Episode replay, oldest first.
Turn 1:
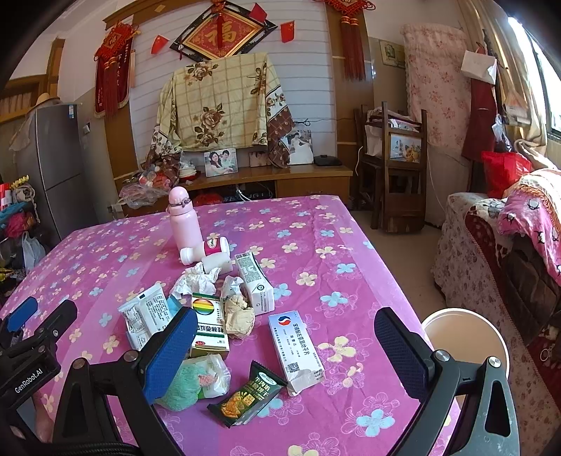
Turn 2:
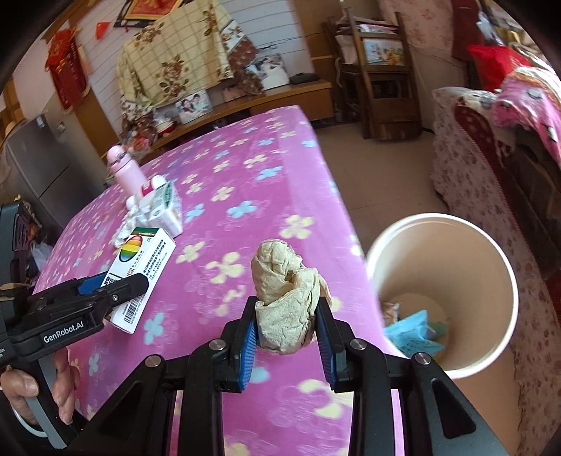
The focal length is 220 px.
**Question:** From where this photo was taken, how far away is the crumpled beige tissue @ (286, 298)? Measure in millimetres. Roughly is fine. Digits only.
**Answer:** 99

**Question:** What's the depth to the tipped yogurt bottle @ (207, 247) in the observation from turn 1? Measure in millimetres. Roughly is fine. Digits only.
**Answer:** 446

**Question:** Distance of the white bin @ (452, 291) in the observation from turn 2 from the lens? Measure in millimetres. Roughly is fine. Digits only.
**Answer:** 362

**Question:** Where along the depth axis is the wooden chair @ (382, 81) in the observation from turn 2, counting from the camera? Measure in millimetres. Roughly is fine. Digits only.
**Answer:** 983

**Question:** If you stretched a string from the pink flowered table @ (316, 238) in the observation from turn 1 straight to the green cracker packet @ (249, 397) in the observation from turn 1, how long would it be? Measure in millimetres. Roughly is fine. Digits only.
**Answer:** 401

